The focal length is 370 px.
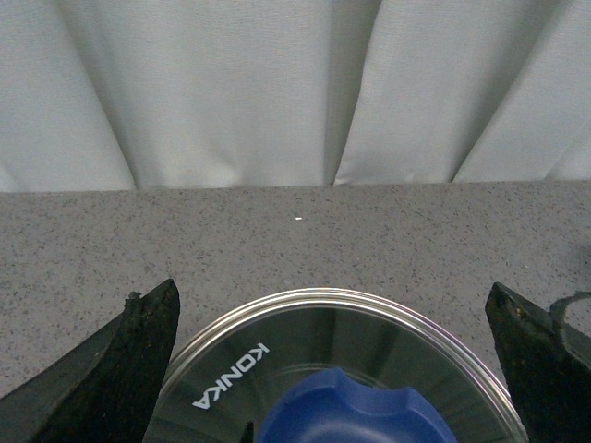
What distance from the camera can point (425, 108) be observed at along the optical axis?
0.300 metres

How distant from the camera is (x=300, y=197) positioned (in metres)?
0.356

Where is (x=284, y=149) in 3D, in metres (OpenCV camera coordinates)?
(-0.009, -0.069, 0.329)

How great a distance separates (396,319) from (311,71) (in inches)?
7.34

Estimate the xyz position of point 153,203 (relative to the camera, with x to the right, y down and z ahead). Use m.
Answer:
(-0.133, -0.022, 0.346)

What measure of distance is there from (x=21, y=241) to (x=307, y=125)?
26.3cm

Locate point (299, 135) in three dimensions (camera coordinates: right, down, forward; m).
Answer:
(0.004, -0.079, 0.316)

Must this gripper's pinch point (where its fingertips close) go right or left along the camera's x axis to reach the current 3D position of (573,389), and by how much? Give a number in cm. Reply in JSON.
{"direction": "right", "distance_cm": 4.5}

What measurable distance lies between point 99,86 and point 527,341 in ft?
1.048

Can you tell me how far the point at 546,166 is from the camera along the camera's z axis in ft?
1.213

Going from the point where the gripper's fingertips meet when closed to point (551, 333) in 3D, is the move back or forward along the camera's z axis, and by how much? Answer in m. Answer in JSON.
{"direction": "back", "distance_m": 0.024}

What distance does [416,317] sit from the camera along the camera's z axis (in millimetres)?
176

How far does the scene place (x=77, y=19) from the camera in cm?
25.0

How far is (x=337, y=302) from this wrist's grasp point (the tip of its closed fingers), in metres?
0.082

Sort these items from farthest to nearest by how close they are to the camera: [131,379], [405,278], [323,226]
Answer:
[323,226] → [405,278] → [131,379]

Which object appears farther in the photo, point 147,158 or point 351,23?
point 147,158

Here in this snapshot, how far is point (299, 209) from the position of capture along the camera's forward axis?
34.6cm

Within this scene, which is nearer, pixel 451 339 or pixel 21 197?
pixel 451 339

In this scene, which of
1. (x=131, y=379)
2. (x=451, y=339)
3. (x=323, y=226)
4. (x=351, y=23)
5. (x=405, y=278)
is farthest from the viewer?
(x=323, y=226)

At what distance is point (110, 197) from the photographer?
0.348 m

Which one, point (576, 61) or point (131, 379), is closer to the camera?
point (131, 379)

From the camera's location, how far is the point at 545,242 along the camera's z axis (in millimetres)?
331

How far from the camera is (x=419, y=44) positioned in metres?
0.251

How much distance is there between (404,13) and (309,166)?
15.1 cm

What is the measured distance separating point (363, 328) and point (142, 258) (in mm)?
203

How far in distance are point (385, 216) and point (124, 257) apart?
233 millimetres

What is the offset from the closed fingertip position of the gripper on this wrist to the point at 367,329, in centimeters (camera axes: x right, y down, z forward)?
(2.6, 3.2, 7.9)
